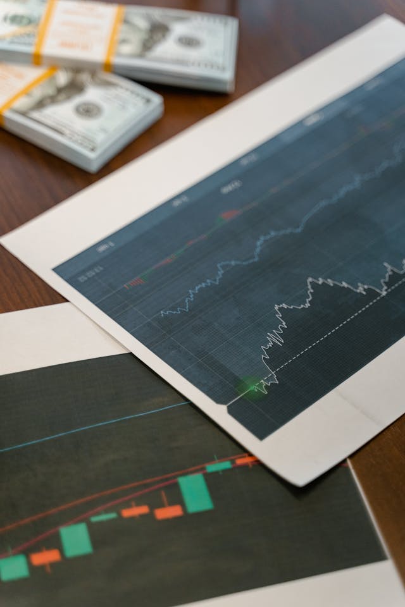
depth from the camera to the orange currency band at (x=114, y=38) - 78.8 centimetres.
